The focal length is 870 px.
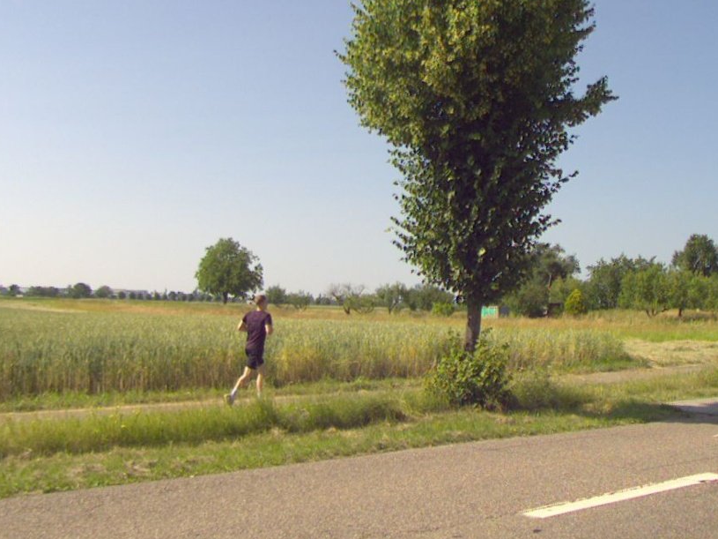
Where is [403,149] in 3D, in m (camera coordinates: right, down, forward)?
(0.73, -1.85, 14.24)

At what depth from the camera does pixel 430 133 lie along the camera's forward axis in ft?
46.2

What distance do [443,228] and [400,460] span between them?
18.5 ft

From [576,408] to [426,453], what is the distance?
630 centimetres

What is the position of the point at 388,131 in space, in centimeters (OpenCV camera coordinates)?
(47, -216, 1436)

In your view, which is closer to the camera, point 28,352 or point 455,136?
point 455,136

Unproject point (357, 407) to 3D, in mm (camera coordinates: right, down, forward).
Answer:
(-26, 2033, 13221)

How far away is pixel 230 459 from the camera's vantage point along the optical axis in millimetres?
9262

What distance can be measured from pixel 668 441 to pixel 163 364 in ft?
32.4

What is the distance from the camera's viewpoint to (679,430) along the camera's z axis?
40.3 ft

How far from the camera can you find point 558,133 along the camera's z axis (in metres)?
15.0

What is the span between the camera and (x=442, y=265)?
14.7 metres

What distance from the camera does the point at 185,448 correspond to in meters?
10.7

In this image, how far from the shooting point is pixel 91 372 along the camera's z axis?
16.4 m

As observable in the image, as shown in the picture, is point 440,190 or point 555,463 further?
point 440,190

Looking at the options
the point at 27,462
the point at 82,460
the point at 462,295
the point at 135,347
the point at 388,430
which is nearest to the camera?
the point at 27,462

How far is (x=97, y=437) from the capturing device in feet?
34.6

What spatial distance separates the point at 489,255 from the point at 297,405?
4.12 meters

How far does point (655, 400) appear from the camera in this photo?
17.1m

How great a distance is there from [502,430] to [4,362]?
8768 mm

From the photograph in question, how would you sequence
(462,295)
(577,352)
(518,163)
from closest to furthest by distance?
(518,163) → (462,295) → (577,352)

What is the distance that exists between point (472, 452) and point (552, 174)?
21.0 ft
